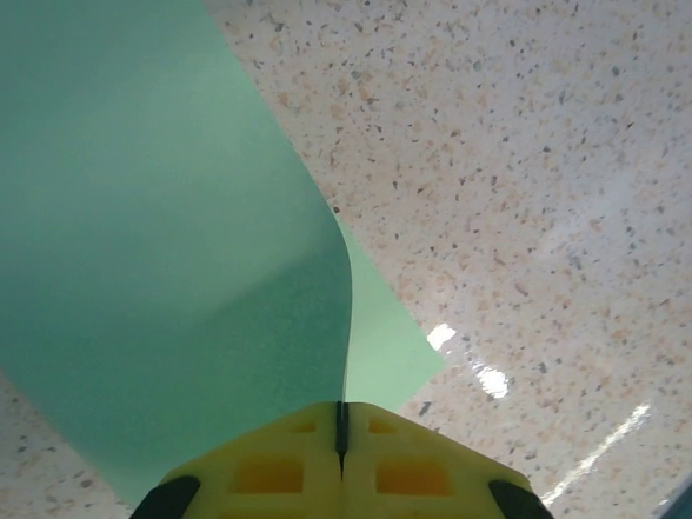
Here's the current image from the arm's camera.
closest to cam between pixel [270, 364] and pixel [547, 28]? Use a full sentence. Comparing pixel [270, 364] with pixel [547, 28], the nearer to the camera is pixel [270, 364].
Which is closer: pixel [86, 111], pixel [451, 436]? Use a full sentence. When pixel [86, 111] and pixel [451, 436] are compared by distance to the camera, the closer is pixel [86, 111].
Of the two, pixel [77, 188] and pixel [600, 243], which is closest to the camera? Use a full sentence. Between pixel [77, 188] and pixel [600, 243], the lens is nearest to pixel [77, 188].
Tell me the distance between pixel [270, 364] and pixel [86, 111]. Measure in mm. Use a full sentence. As the crow flies, pixel [270, 364] to pixel [86, 111] is 89 mm.
Find the real distance, not the image one, between pixel [600, 243] and pixel [547, 28]. Measure in mm. Use a full sentence. Measured point to point, pixel [600, 243] and pixel [547, 28] are 83 mm apart.
In this image, is pixel [690, 410] over 140 mm away from the camera? True or false? True
